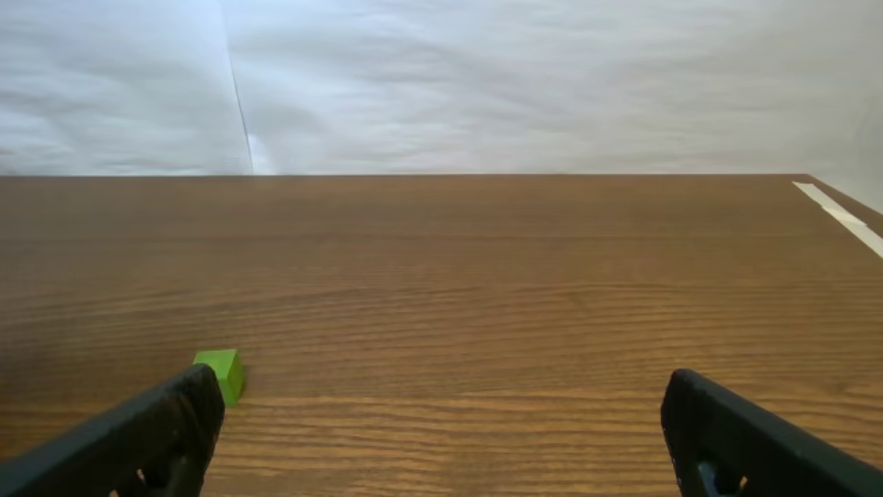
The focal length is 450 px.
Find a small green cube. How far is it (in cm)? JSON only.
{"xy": [222, 359], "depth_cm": 30.1}
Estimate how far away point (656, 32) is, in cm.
54.4
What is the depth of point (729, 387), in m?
0.319
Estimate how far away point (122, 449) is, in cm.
7.0
